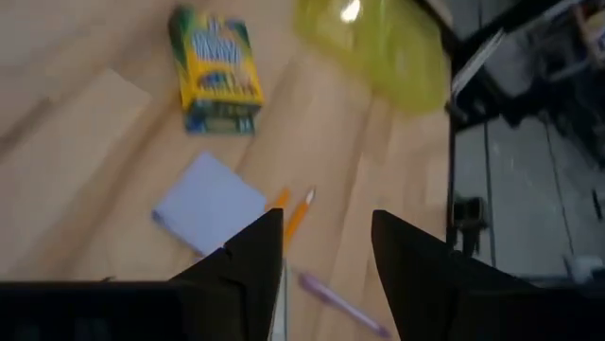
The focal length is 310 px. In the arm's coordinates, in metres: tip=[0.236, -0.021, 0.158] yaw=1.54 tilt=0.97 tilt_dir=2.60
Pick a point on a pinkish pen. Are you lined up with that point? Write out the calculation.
Pinkish pen: pixel (309, 282)
Spot straight below the gripper: (188, 278)
Offset right in the image ≈ 0.116 m
Offset up in the image ≈ 0.004 m
Image right, in the arm's axes = (cos(yaw), sin(yaw)) = (cos(1.54), sin(1.54)) = (0.031, 1.000)
Image up, in the arm's axes = (-sin(yaw), cos(yaw)) = (-1.000, 0.031)
Move = offset right × image right + offset up × image up = 0.116 × (0.031, 1.000) + 0.004 × (-1.000, 0.031) = (0.000, 0.116) m
Goal = tip + move = (0.236, -0.021) + (0.000, 0.116) = (0.236, 0.095) m
Distance to move = √(0.000² + 0.116²) = 0.116 m
Lined up (within 0.02 m)? 0.116 ≥ 0.02, so no
